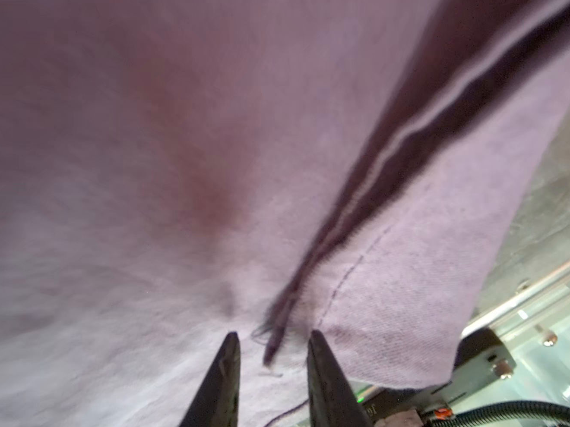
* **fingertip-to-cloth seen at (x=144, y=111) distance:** 7.7 cm.
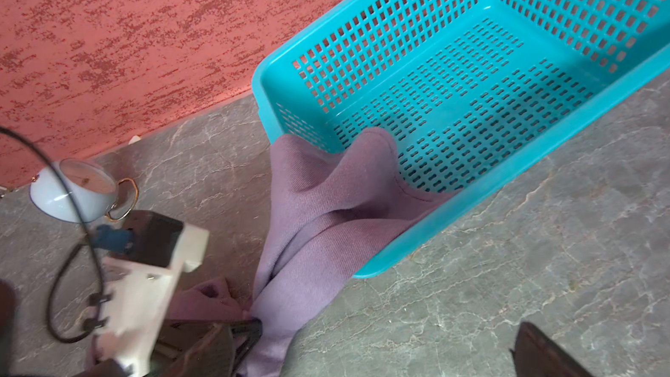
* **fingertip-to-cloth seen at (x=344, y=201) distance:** 14.2 cm.
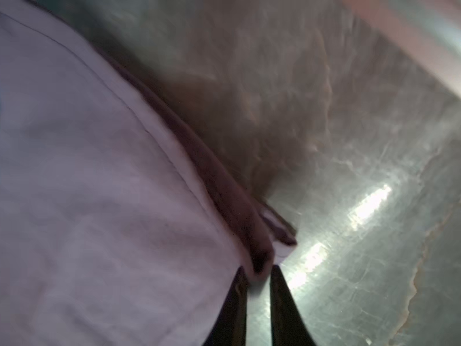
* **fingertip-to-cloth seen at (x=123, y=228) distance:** 10.1 cm.
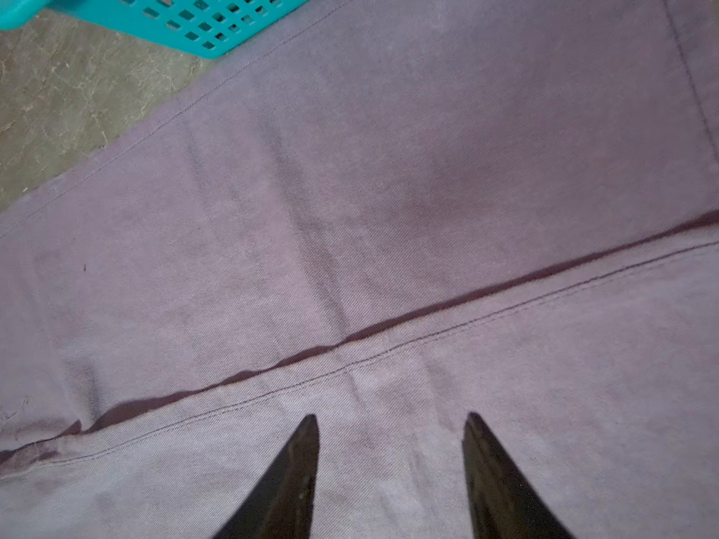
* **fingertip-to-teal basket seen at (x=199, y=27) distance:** 23.1 cm.
